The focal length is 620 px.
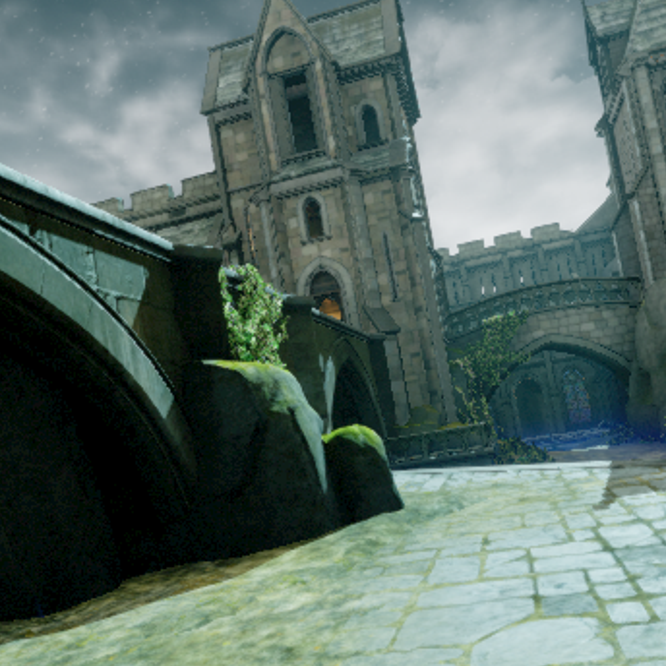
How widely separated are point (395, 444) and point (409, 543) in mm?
14057

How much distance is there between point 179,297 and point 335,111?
796 inches

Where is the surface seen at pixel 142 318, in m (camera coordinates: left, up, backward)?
(2.72, 0.17, -9.26)

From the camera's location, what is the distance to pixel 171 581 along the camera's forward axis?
800cm

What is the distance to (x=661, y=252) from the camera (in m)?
29.9

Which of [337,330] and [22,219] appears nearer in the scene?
[22,219]

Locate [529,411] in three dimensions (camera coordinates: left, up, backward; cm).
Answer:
(-1656, -667, -5030)

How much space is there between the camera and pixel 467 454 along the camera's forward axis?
20.8m

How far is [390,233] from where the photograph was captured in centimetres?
2747

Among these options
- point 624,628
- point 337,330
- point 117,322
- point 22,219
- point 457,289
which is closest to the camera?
point 624,628

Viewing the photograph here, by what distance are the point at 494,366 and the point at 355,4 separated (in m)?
19.5

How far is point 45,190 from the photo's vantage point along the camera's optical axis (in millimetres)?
7650

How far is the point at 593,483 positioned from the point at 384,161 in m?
20.8

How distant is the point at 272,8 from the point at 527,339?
19.1 m

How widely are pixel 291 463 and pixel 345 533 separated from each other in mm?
1345

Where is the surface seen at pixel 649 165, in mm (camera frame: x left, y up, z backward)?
(-15765, 8214, -30240)

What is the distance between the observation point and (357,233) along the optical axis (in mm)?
27093

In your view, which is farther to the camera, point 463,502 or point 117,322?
point 463,502

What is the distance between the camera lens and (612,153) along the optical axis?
3731cm

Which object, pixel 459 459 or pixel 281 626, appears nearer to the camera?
pixel 281 626

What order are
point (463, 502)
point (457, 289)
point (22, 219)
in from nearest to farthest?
point (22, 219)
point (463, 502)
point (457, 289)

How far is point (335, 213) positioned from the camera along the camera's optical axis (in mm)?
27807

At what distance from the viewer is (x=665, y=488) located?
8263mm
